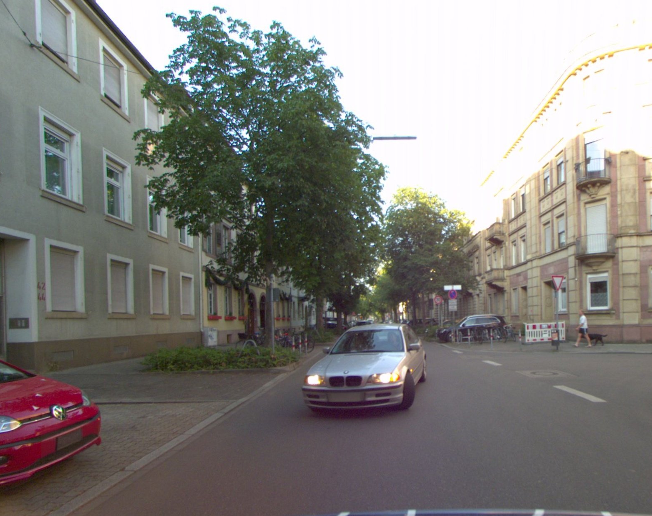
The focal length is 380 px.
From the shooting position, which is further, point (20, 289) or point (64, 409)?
point (20, 289)

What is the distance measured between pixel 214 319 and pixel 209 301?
1131 mm

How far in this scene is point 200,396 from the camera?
9.03m

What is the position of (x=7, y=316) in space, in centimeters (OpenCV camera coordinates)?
(-822, 174, 1228)

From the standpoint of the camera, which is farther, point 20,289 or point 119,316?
point 119,316

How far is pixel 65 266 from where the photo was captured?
1392cm

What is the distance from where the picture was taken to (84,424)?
15.3 feet

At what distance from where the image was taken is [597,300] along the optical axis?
16.0 meters

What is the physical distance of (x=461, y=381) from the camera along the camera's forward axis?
8.57 m

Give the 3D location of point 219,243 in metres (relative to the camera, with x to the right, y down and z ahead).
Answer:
(-5.94, -0.66, 25.23)

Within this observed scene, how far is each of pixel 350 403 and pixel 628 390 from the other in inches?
246

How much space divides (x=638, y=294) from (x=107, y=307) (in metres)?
21.6

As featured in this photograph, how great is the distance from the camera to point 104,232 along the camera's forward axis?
15.6 metres

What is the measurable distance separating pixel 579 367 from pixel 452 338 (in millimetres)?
10981

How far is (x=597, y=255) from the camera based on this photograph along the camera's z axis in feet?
50.6

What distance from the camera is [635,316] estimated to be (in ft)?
47.8

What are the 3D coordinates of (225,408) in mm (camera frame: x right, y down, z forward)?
(-1890, 2978, 7702)

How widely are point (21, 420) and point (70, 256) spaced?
441 inches

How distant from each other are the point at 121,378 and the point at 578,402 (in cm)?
1202

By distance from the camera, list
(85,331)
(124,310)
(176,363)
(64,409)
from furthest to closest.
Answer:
1. (124,310)
2. (85,331)
3. (176,363)
4. (64,409)

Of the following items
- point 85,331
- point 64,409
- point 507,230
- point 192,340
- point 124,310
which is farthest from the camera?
point 507,230

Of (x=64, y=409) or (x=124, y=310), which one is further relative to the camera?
(x=124, y=310)

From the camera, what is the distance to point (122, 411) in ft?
26.0
